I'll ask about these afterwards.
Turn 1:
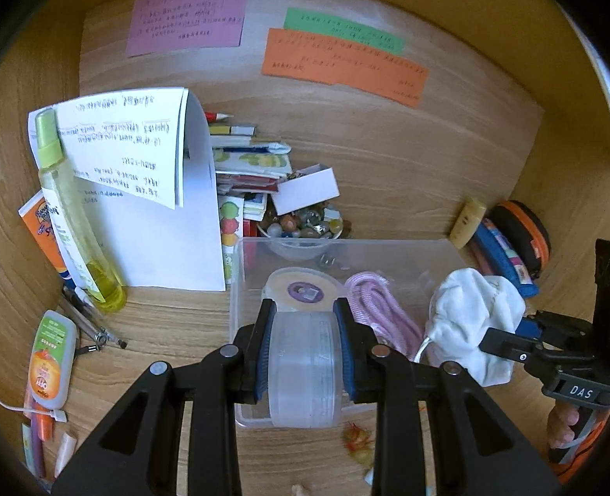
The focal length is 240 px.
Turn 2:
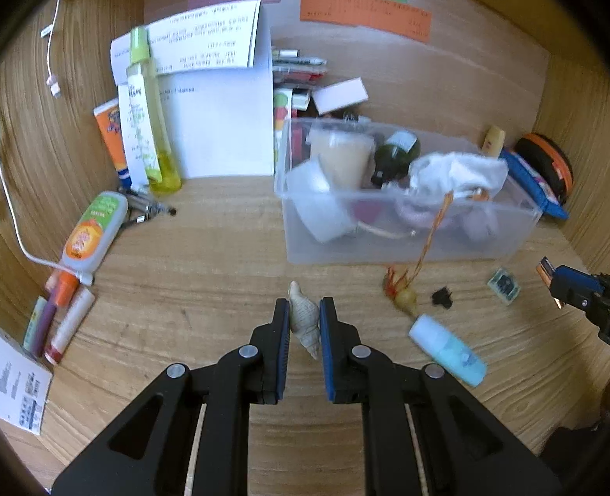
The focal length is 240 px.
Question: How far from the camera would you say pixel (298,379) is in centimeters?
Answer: 13.4

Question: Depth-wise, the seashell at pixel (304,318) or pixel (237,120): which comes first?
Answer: seashell at pixel (304,318)

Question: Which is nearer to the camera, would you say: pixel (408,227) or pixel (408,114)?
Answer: pixel (408,227)

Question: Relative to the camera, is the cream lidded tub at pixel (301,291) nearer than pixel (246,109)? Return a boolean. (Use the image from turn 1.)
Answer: true

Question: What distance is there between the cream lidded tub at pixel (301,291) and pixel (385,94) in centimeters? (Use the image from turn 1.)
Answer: 25.9

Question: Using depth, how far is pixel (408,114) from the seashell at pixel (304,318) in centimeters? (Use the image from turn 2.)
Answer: 39.1

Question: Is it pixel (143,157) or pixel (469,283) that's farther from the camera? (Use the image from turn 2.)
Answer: pixel (143,157)

